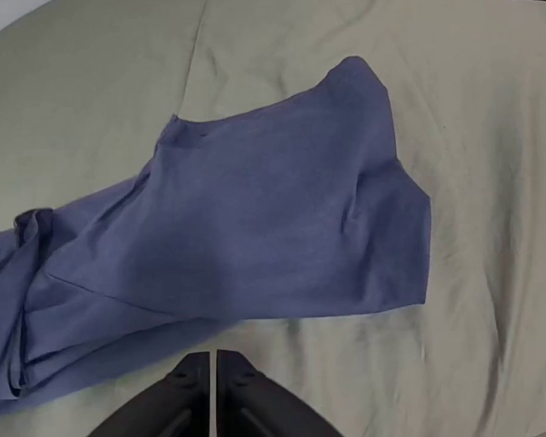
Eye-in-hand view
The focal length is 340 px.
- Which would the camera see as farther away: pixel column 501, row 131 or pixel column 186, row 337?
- pixel column 501, row 131
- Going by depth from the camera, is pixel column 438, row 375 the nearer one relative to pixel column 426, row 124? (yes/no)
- yes
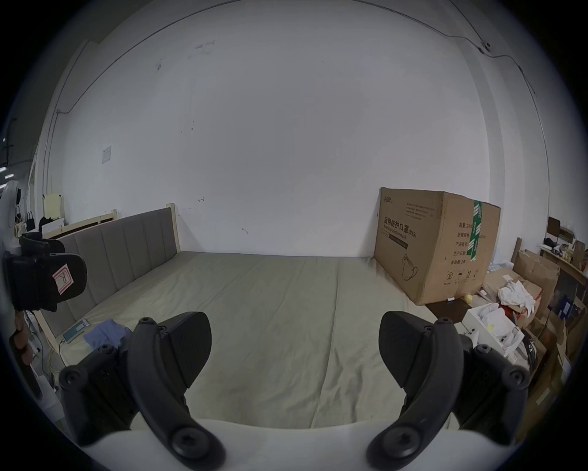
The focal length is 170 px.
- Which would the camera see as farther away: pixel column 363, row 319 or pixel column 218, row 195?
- pixel column 218, row 195
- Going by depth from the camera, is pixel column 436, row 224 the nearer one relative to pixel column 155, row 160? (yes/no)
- yes
